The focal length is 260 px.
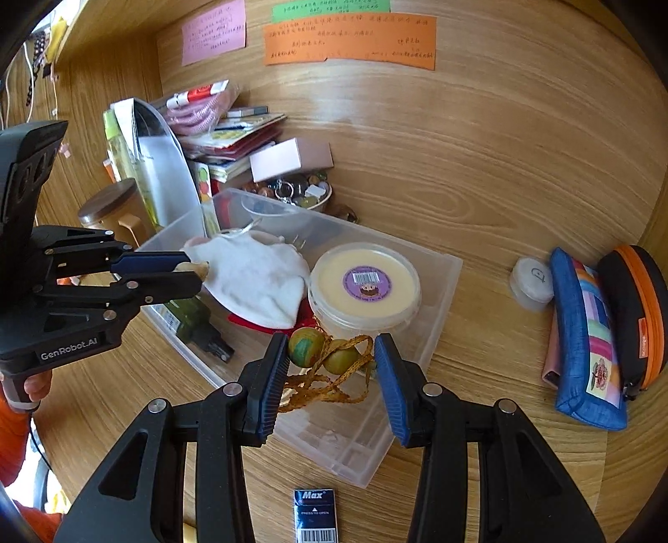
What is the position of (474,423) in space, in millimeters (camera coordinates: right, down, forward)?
(43, 44, 59)

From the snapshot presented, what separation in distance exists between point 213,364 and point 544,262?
15.23 inches

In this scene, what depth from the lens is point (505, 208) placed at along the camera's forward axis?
9.35 inches

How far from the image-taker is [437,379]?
0.622 ft

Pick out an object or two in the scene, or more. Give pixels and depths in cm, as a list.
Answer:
- dark green block (196, 322): 19.1 cm
- table (480, 334): 21.6 cm

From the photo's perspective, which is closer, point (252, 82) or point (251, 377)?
point (251, 377)

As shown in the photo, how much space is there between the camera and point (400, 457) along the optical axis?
147mm

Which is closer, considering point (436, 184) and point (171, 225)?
point (171, 225)

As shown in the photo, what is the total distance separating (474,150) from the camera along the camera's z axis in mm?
217

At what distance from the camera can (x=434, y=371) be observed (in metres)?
0.195

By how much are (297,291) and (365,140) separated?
0.194m

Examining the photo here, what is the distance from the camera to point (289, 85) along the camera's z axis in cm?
25.4

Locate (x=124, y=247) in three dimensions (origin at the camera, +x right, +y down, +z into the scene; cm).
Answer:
(-13.9, -2.0, 13.3)

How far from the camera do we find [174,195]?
0.294 metres

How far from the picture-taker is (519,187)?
0.214m

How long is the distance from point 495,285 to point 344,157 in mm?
240

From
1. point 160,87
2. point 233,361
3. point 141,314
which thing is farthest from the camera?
point 160,87

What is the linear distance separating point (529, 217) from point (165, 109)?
0.496m
